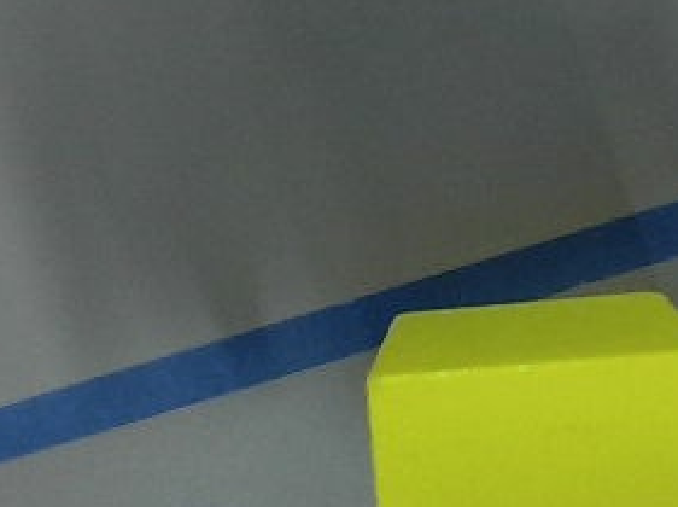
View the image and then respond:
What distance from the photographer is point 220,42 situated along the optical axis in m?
0.21

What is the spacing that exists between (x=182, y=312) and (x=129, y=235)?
17mm

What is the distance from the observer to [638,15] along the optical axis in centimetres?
19.7

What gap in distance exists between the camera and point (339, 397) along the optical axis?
0.21 meters

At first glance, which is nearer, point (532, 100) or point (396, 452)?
point (396, 452)

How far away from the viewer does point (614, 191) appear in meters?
0.20

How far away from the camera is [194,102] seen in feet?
0.69

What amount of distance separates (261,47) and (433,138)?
3.6cm

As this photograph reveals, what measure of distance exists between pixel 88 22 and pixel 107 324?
0.06 m

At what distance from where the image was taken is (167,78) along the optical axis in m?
0.21

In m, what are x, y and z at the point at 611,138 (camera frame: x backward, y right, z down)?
(-0.201, 0.050, -0.021)

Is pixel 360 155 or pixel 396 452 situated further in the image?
pixel 360 155

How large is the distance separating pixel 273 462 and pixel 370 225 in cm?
4.7

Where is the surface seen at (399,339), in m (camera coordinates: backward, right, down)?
(-0.184, 0.010, 0.014)

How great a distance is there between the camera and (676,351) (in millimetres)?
156

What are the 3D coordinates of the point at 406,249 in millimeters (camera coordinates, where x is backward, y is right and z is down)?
(-208, 12, -1)

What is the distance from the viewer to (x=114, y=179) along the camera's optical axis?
214 mm

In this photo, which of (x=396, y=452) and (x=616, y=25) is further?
(x=616, y=25)

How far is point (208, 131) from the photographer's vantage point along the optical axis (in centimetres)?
21.1

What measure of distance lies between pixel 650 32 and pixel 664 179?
0.03 m

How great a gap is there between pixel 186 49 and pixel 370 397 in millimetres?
81
